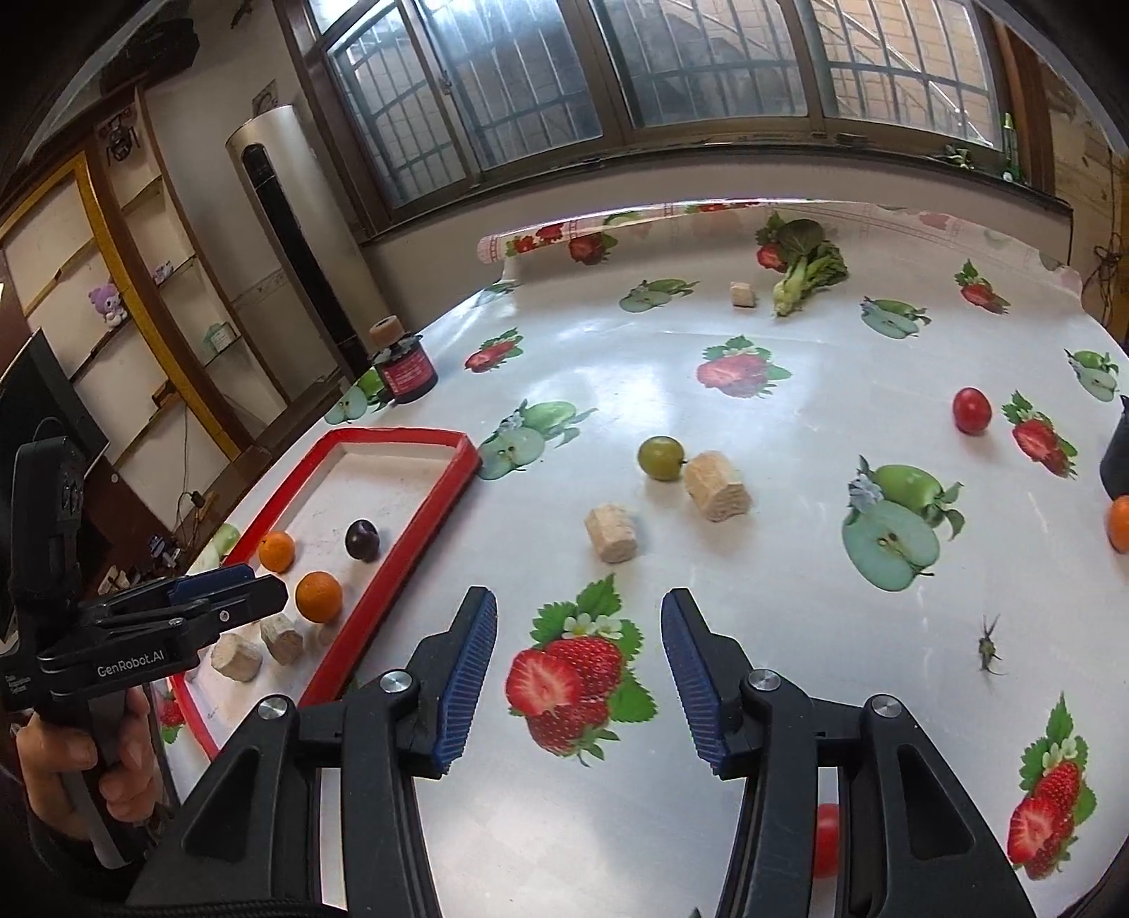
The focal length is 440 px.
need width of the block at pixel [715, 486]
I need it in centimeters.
2.8
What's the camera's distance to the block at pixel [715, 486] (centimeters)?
21.4
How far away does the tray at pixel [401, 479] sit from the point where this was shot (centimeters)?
33.7
